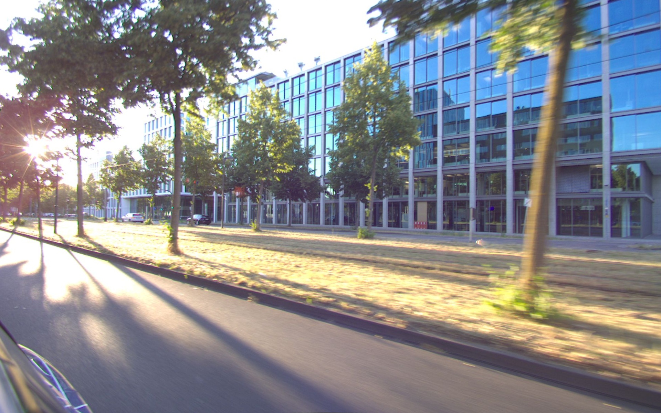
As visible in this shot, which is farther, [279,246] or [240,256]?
[279,246]

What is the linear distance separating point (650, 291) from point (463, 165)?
114ft

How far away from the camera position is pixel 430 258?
10726 millimetres

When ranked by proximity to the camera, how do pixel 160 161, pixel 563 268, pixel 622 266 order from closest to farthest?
pixel 563 268, pixel 622 266, pixel 160 161

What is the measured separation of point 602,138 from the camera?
3056 cm

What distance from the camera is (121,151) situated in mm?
45193

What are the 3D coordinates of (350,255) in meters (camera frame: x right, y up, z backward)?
(0.82, -1.58, -11.12)

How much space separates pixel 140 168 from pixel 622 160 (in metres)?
53.5

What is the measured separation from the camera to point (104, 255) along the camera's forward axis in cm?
1061

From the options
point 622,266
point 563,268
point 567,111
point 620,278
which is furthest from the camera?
point 622,266

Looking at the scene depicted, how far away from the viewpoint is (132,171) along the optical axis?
46.4 m

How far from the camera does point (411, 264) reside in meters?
9.37

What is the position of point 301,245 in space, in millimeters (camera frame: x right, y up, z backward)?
(-1033, -1665, -14707)

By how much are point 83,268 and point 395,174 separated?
2819 centimetres

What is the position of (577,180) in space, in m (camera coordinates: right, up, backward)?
(24.51, 2.38, -33.38)

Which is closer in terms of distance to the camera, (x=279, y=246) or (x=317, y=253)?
(x=317, y=253)

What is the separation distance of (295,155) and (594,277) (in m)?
34.9

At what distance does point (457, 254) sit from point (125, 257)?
34.7 ft

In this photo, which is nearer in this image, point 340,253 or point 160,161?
point 340,253

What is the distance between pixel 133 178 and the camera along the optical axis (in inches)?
1882

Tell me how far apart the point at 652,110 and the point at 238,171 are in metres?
44.0

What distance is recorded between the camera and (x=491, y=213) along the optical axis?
126 feet

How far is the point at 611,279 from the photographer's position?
293 inches
